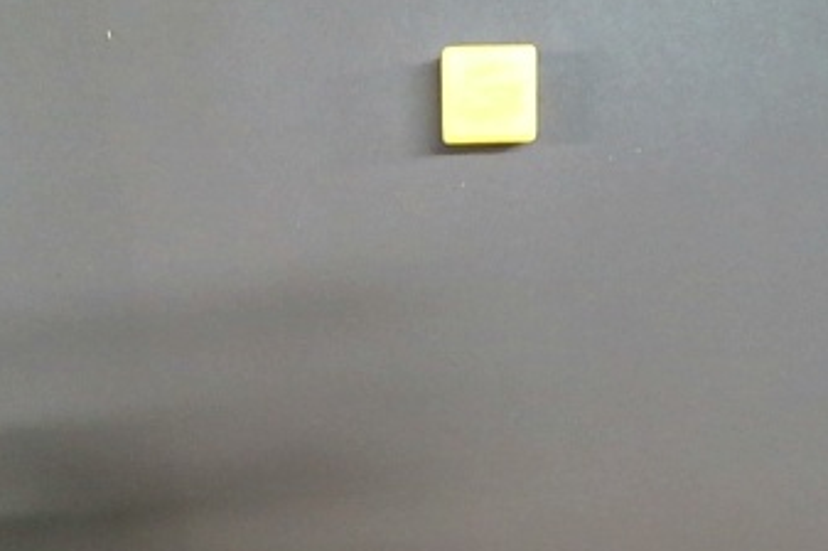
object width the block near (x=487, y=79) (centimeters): 5
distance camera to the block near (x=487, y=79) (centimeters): 51
